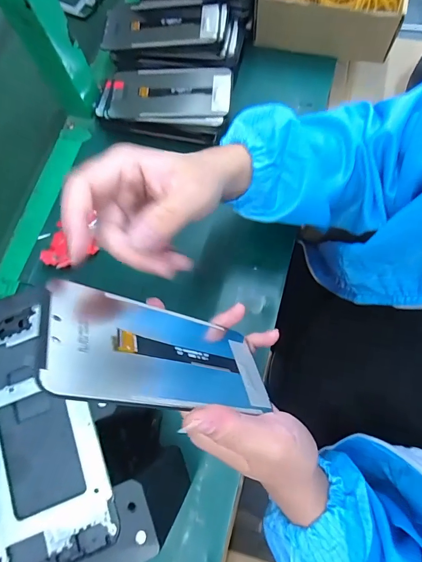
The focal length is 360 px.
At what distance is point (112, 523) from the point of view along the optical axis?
0.218 m

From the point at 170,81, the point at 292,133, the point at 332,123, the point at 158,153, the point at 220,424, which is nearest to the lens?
the point at 220,424

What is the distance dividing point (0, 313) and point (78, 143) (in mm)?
318

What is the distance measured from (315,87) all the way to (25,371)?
513mm

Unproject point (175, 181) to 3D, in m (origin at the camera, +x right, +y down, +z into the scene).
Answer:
(-0.023, -0.067, 0.242)

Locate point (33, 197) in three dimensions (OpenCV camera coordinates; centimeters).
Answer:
(-23.1, -11.0, 48.1)

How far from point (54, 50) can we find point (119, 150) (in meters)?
0.267

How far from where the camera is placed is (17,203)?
1.644 feet

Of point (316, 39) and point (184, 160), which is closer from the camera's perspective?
point (184, 160)

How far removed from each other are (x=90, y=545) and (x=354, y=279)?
0.324 meters

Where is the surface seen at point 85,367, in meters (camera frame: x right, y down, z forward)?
(-0.061, 0.043, 0.179)

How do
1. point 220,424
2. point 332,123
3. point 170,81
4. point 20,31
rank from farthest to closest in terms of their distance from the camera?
point 170,81, point 20,31, point 332,123, point 220,424

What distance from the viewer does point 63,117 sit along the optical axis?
1.667 feet

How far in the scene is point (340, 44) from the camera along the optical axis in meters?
0.543

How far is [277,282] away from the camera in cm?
43.7

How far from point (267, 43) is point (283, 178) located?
358 mm

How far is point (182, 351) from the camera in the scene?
0.758 ft

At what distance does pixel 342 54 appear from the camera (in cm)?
56.3

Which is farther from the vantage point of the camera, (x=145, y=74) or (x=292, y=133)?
(x=145, y=74)

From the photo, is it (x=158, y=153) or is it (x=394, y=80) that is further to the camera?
(x=394, y=80)

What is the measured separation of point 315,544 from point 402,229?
0.826 ft

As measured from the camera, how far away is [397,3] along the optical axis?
18.85 inches

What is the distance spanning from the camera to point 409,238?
0.981ft
